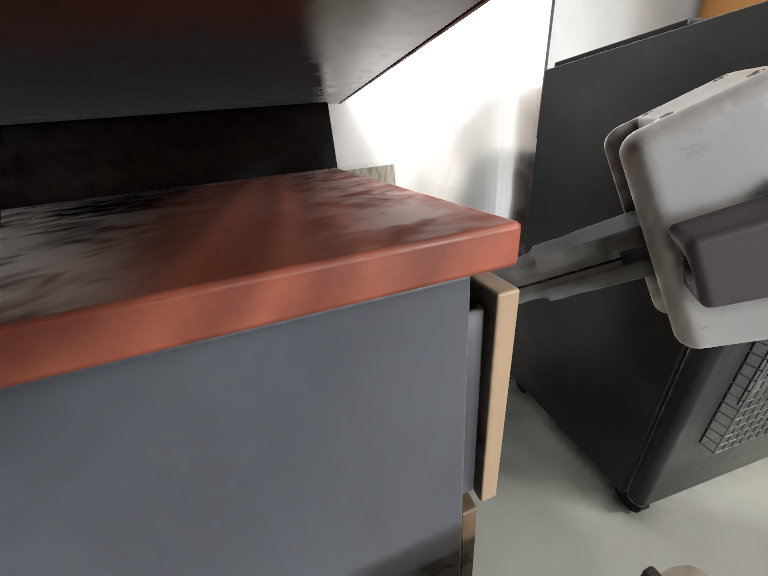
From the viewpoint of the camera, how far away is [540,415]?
75.5cm

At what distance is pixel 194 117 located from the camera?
424 millimetres

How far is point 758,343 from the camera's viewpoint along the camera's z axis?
0.375 metres

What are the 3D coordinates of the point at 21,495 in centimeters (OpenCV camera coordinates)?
(-12.8, 7.3, 10.7)

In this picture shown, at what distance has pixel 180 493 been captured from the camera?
0.422 feet

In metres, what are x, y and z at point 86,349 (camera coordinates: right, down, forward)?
(-0.089, 0.018, 0.090)

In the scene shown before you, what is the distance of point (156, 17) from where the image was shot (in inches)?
5.39

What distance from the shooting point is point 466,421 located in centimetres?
19.3

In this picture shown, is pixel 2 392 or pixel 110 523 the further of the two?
pixel 110 523

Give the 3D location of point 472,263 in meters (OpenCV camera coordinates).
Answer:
(0.036, -0.010, 0.123)

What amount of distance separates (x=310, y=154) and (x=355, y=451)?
461mm

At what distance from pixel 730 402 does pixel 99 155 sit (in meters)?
0.934

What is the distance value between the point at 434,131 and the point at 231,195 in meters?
0.448

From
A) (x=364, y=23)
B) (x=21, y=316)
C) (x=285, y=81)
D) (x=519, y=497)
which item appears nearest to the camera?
(x=21, y=316)

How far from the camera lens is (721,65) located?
12.31 inches

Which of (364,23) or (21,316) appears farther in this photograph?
(364,23)

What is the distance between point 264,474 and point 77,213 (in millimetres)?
310

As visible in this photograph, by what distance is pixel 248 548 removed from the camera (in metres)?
0.156

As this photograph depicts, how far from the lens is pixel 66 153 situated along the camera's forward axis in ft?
1.303

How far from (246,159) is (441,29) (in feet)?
1.206

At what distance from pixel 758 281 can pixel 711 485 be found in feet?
2.572

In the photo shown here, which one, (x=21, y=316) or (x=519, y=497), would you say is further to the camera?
(x=519, y=497)

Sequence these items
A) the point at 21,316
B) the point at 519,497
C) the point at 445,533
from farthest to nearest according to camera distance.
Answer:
the point at 519,497, the point at 445,533, the point at 21,316
